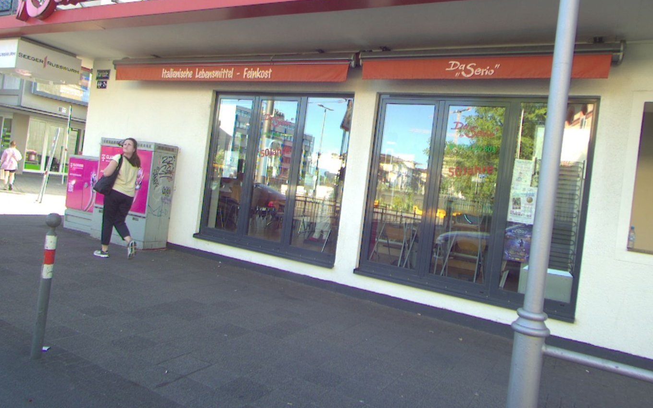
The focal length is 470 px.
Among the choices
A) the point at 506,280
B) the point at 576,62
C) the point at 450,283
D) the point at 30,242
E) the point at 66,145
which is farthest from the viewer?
the point at 66,145

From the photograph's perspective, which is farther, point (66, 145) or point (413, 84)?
point (66, 145)

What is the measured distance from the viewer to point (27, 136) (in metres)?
24.9

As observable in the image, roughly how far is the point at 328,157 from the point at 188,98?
10.2 m

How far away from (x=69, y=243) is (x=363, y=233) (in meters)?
4.89

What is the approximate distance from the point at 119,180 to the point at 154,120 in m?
2.11

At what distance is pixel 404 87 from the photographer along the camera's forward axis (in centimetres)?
617

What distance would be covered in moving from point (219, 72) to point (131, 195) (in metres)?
2.22

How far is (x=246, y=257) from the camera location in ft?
24.3

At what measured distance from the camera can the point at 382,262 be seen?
7715 millimetres

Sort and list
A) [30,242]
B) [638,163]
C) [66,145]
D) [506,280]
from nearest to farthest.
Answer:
1. [638,163]
2. [506,280]
3. [30,242]
4. [66,145]

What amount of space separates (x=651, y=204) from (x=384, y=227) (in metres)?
3.68

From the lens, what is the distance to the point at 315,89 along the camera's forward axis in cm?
686

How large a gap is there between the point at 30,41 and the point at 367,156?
22.2ft

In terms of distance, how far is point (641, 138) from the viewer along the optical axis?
15.9 ft

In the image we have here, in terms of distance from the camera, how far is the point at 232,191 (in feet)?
30.6

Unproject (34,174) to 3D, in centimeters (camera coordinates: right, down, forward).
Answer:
(-1559, -153, 2554)

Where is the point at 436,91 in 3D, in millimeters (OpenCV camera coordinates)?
(1404, -1383, 5973)

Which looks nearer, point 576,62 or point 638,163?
point 576,62

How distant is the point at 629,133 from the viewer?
195 inches

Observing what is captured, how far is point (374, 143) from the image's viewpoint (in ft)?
21.1

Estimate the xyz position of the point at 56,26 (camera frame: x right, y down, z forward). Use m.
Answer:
(-4.22, -2.68, 7.40)
